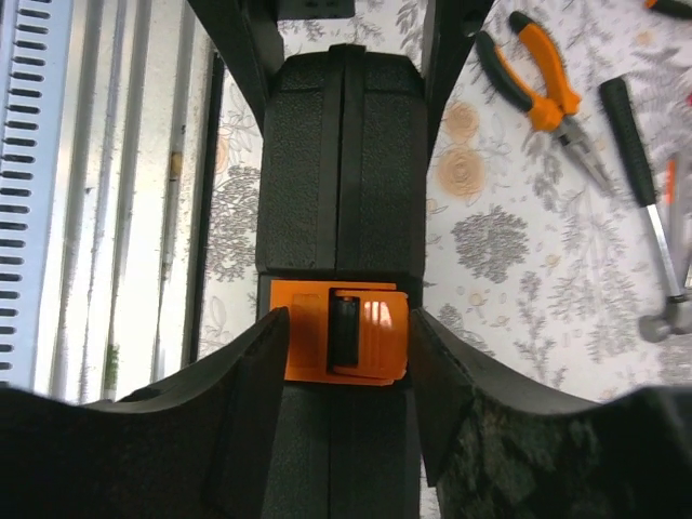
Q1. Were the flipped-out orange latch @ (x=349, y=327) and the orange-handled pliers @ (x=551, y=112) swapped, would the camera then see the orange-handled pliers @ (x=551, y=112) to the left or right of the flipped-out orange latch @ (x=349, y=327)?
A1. left

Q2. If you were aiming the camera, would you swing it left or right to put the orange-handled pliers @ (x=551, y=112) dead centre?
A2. right

